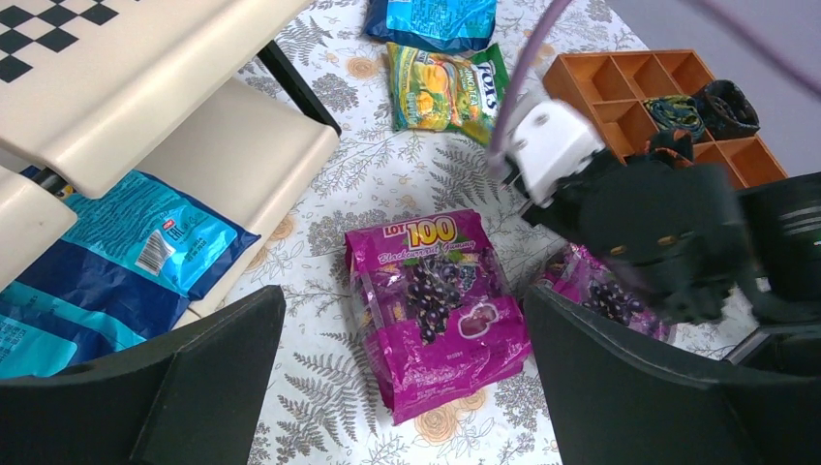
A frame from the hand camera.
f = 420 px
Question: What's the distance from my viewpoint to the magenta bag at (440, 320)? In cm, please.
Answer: 35.0

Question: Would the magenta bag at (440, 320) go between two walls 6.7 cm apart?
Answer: No.

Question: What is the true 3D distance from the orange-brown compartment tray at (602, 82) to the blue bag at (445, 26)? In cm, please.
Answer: 24.8

